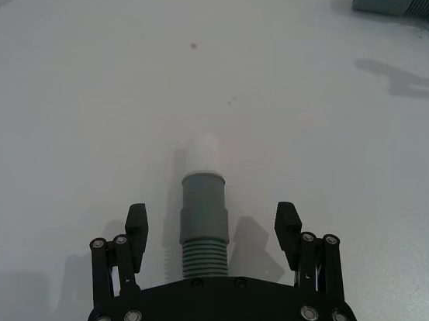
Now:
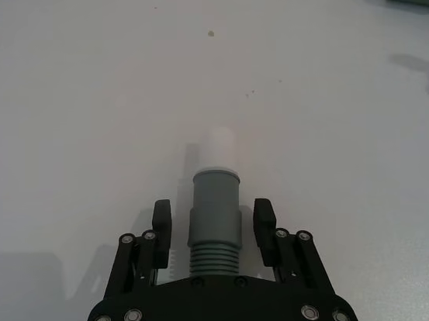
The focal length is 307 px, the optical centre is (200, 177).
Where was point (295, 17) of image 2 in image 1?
[271, 28]
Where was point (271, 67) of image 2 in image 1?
[250, 75]
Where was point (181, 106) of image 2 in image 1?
[168, 114]
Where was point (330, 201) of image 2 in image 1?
[307, 196]
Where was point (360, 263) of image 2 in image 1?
hidden
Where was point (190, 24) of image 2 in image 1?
[173, 36]
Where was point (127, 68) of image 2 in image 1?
[116, 80]
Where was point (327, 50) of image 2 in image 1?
[301, 57]
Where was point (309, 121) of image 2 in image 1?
[286, 124]
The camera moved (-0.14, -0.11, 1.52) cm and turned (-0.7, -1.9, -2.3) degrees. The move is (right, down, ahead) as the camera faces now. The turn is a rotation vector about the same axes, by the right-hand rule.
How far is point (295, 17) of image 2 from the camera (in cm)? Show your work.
Same point in image 1: (271, 28)
Lens distortion: small
With the camera's turn undone = (271, 28) rotated by (0.7, 1.9, 2.3) degrees = (288, 25)
Shift in y = 25 - 17 = 8 px, too small to triangulate
Depth by eye ~ 24.4 cm
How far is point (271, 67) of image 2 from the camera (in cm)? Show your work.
Same point in image 1: (250, 75)
Lens distortion: small
With the camera's turn undone = (250, 75) rotated by (0.7, 1.9, 2.3) degrees = (265, 72)
Shift in x = 265 - 271 = -6 px, too small to triangulate
Depth by eye ~ 21.9 cm
